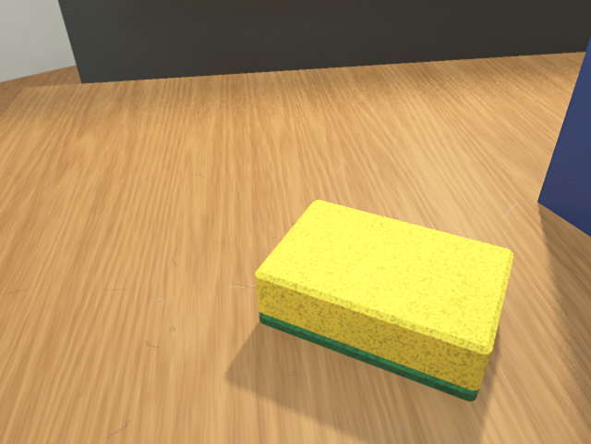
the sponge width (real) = 6.5cm
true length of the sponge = 9.2cm
